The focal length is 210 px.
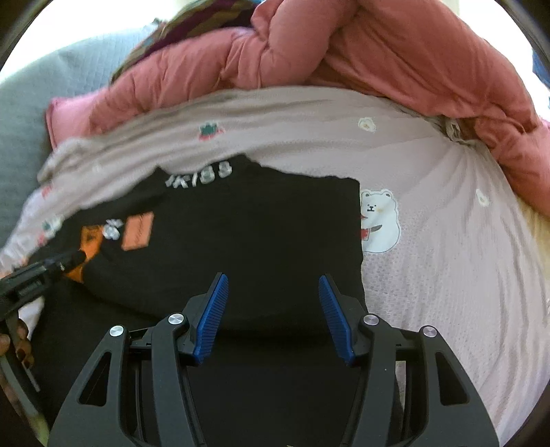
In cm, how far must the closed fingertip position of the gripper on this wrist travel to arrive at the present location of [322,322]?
4.9

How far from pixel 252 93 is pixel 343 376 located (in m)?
0.475

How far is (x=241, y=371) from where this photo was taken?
0.122 meters

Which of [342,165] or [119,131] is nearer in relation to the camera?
[342,165]

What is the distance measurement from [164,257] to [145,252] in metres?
0.029

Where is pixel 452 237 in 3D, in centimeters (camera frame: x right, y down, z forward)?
(19.9, 1.3, 17.1)

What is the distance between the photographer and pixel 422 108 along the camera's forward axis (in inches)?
12.18

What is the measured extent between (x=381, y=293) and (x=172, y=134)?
43.1 cm

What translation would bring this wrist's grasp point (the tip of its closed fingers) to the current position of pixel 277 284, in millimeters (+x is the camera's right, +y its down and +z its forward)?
(2, 10, 34)

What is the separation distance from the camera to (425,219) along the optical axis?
0.632 feet

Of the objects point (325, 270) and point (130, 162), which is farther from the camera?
point (130, 162)

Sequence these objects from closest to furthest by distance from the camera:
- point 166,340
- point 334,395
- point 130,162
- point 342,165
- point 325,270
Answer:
1. point 166,340
2. point 334,395
3. point 325,270
4. point 342,165
5. point 130,162

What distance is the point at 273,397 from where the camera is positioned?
0.351 ft

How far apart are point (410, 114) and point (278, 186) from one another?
14.38 inches

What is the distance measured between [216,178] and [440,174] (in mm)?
320

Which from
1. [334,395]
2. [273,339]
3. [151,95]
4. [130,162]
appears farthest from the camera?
[151,95]

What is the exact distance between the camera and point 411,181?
228 mm

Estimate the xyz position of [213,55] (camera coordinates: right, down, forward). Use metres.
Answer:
(-0.132, -0.377, 0.337)

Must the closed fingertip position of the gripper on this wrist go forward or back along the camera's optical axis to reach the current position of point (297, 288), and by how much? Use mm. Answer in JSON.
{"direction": "forward", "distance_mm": 30}

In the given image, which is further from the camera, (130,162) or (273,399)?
(130,162)

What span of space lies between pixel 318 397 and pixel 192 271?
146mm

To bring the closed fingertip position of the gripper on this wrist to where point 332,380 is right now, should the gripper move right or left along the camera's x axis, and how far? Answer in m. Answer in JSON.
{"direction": "right", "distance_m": 0.039}

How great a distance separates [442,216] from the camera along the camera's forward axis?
0.623ft

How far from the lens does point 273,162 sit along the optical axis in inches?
10.53

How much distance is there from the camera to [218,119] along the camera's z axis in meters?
0.371

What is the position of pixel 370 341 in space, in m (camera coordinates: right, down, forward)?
(0.037, 0.044, 0.065)

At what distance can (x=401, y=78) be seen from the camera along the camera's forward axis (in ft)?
0.950
